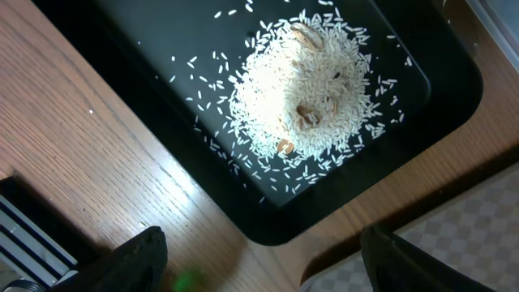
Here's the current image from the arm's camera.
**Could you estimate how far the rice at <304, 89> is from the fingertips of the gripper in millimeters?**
128 millimeters

